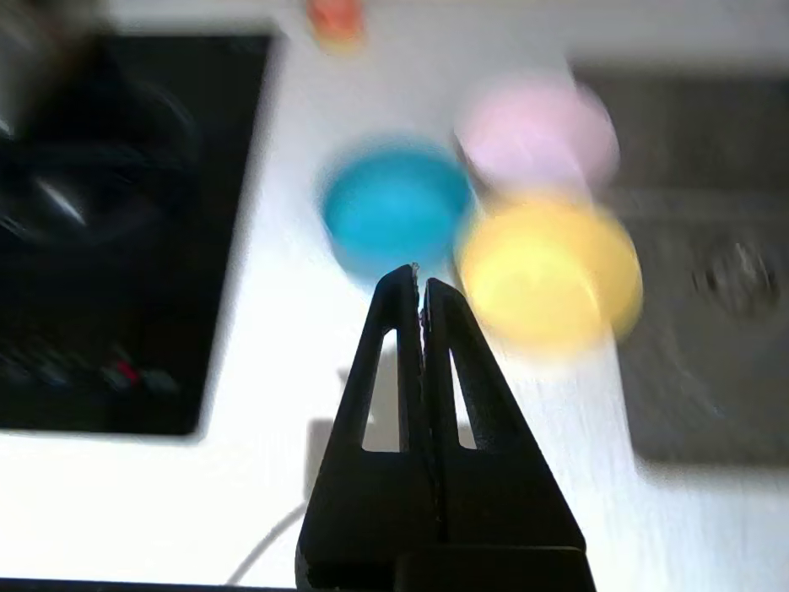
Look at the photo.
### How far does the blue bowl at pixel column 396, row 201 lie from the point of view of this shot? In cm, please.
Around 45 cm.

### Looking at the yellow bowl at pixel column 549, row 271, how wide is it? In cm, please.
About 13 cm.

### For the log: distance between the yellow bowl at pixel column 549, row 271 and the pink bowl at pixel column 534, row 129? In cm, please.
That's roughly 14 cm.

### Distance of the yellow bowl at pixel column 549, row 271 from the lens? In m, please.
Estimated at 0.42 m.

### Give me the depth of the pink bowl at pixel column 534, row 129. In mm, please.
It's about 475 mm away.

